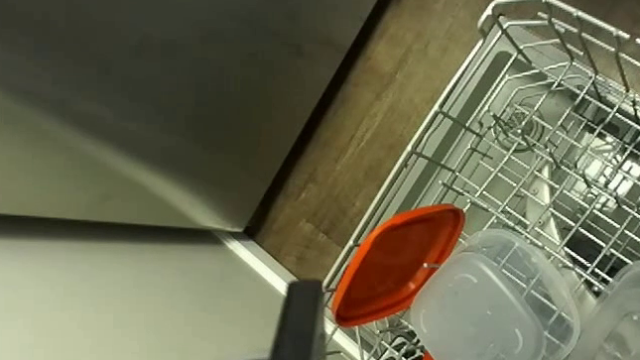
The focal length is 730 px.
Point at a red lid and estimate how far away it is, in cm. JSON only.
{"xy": [411, 243], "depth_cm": 77.7}
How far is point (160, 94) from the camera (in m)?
1.084
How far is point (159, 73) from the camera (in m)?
1.056
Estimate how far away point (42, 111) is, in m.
0.923
